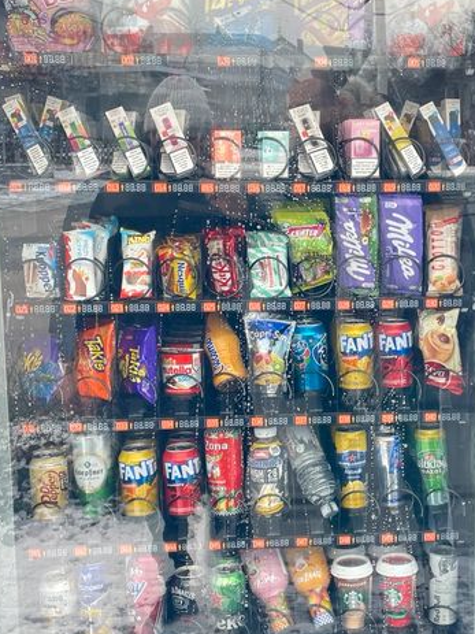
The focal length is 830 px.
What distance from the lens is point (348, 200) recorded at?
1.57m

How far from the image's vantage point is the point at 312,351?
5.36 ft

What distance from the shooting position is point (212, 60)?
1.46 metres

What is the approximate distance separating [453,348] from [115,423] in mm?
652

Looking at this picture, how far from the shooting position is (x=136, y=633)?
61.6 inches

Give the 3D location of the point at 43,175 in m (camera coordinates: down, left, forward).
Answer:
(-0.24, 0.33, 1.47)

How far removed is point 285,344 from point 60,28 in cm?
69

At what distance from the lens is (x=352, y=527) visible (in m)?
1.64

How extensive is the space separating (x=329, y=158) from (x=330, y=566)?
785 millimetres

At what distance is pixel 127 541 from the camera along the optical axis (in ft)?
5.13

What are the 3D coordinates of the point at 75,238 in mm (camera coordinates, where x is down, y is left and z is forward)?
(-139, 285, 1521)

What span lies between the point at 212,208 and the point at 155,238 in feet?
0.42

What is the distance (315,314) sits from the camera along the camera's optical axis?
163cm

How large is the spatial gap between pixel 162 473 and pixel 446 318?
63 centimetres

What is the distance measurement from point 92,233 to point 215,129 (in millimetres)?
292

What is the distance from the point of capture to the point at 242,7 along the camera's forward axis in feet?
4.89

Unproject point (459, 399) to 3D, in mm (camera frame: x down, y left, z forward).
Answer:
(161, -435, 1584)

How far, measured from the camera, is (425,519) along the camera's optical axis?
65.0 inches
